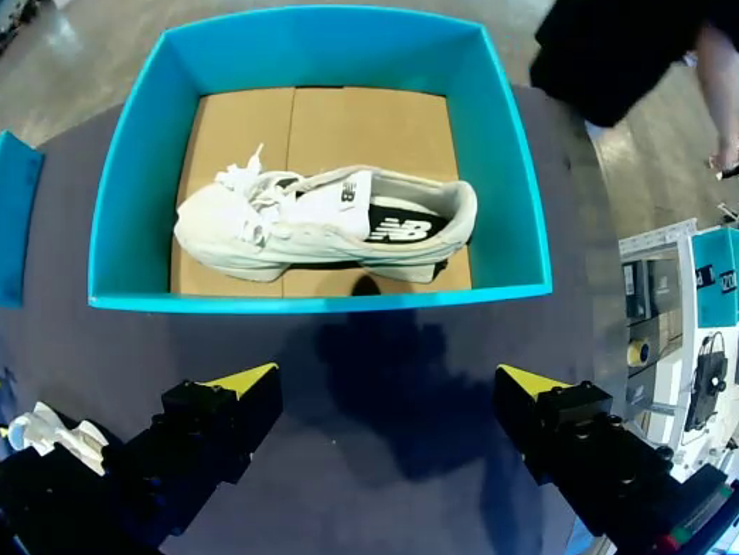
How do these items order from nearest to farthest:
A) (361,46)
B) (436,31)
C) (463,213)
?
1. (463,213)
2. (436,31)
3. (361,46)

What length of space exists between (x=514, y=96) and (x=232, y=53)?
0.419 m

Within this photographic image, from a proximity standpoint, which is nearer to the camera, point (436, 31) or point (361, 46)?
point (436, 31)

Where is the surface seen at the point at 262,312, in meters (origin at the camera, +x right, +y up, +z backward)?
(-0.066, -0.022, -0.176)

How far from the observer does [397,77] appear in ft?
1.042

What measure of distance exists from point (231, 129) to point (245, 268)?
0.193 m

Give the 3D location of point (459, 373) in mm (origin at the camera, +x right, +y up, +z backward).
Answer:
(103, -113, -324)

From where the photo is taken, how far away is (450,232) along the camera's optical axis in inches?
8.67

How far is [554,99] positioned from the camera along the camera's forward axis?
392 millimetres

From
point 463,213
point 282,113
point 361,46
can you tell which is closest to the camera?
point 463,213

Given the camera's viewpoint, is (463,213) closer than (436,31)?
Yes

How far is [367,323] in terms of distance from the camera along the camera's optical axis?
31.8cm

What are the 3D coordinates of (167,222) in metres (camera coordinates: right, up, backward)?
(-0.237, 0.059, -0.286)

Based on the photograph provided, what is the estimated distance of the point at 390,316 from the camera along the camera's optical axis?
0.322m

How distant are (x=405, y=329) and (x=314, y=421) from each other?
0.146 metres

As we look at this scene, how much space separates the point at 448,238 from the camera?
222mm

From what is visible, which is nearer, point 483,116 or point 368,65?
point 483,116

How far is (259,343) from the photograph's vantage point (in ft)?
0.996

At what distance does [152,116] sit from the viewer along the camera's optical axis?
0.218m

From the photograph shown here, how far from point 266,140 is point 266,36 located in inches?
5.14

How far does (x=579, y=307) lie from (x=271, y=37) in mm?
533

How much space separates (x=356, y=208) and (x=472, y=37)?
0.826ft

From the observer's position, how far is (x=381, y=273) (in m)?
0.313
